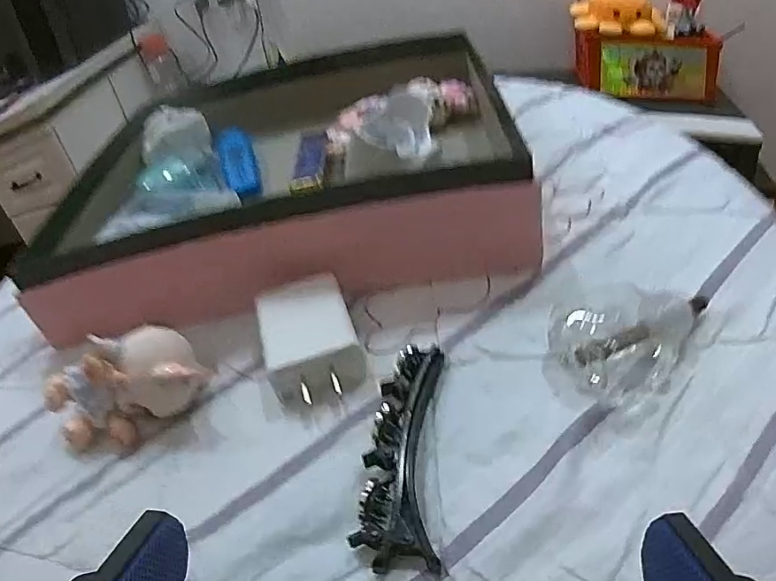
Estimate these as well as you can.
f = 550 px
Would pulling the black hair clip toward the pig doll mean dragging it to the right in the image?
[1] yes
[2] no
2
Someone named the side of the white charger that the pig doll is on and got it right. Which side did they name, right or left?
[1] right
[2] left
2
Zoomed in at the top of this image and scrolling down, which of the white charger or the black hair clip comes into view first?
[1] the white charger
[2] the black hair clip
1
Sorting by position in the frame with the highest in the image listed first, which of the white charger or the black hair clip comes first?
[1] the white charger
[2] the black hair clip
1
